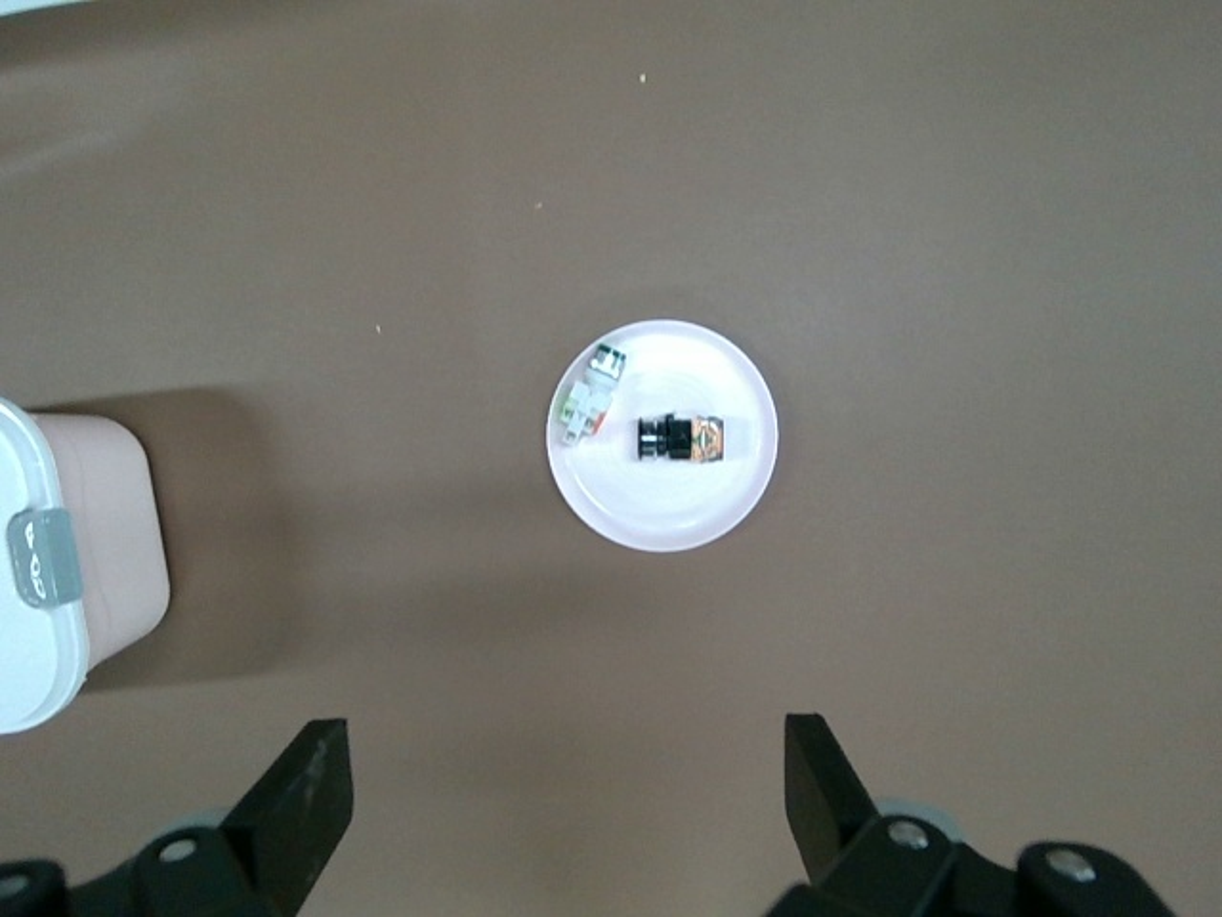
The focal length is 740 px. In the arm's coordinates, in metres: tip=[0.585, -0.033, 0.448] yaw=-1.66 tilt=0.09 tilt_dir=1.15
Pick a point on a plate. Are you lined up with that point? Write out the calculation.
Plate: pixel (652, 505)
Going straight down, the gripper lands at: (645, 486)
Gap right in the image ≈ 0.005 m
Gap up in the image ≈ -0.016 m
Image right, in the arm's axes = (cos(yaw), sin(yaw)) = (cos(-1.66), sin(-1.66)) = (-0.089, -0.996)
Image up, in the arm's axes = (-sin(yaw), cos(yaw)) = (0.996, -0.089)
Move = gap right · image right + gap up · image up = 0.005 · (-0.089, -0.996) + (-0.016) · (0.996, -0.089) = (-0.016, -0.004) m
Goal = tip + move = (0.585, -0.033) + (-0.016, -0.004) = (0.569, -0.037) m
Distance to move = √((-0.016)² + (-0.004)²) = 0.016 m
Lined up (within 0.02 m)? 0.016 < 0.02, so yes
